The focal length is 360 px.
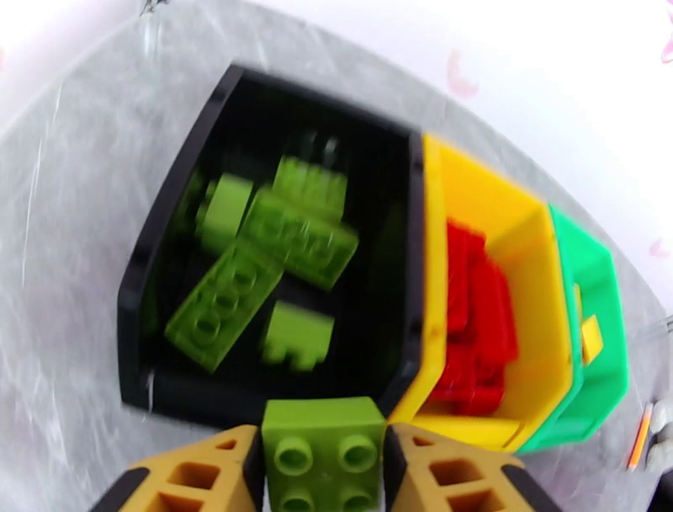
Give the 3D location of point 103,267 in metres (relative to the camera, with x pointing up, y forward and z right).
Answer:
(-0.002, 0.177, -0.132)

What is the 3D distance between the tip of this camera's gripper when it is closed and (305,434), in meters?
0.015

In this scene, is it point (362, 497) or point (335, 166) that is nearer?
point (362, 497)

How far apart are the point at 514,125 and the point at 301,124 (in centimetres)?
32.5

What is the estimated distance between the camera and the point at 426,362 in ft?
0.451

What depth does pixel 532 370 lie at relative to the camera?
19.5cm

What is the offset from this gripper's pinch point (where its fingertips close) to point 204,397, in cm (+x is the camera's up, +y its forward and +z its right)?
(-0.7, 4.4, -5.4)

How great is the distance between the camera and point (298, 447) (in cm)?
7.6

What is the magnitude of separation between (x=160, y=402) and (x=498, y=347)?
190 millimetres

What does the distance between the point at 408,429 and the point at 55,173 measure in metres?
0.256

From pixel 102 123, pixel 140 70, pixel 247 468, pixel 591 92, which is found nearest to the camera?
pixel 247 468

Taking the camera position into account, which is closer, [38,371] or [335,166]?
[38,371]

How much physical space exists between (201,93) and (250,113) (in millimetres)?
98

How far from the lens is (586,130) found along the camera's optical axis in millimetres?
328

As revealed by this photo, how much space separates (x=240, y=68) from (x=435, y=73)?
11.34 inches

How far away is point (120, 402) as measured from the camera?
0.154m

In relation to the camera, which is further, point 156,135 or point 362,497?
point 156,135

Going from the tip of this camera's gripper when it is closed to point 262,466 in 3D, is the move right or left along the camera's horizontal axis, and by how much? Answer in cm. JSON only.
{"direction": "left", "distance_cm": 2.0}

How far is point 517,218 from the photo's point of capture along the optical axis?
238 mm

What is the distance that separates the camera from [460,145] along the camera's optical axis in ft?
1.122

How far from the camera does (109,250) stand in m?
0.182

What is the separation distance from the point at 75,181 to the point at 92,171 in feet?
0.047

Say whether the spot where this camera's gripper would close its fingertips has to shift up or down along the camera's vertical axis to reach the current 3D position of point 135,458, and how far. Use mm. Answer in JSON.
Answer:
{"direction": "down", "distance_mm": 55}

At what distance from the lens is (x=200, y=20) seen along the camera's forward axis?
0.291 m

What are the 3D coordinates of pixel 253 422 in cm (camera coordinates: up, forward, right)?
(-6.8, 13.9, -3.2)

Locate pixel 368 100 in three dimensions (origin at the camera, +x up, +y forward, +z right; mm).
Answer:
(159, 315, 40)

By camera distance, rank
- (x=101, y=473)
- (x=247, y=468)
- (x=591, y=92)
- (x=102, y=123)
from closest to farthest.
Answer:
(x=247, y=468)
(x=101, y=473)
(x=102, y=123)
(x=591, y=92)
